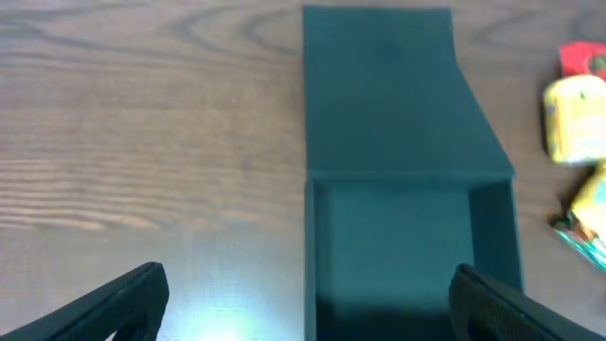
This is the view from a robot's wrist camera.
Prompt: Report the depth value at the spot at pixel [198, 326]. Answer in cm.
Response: It's about 33.0cm away.

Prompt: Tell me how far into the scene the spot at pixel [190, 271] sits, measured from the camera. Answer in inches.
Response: It's 13.4in away.

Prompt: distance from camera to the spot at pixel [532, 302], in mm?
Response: Estimated at 68mm.

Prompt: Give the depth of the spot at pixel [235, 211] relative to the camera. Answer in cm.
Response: The camera is 35.3cm from the spot at pixel [235, 211].

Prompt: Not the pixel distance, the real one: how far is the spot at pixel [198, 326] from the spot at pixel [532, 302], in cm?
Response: It's about 33.9cm.

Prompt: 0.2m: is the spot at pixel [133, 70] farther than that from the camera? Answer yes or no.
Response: Yes.

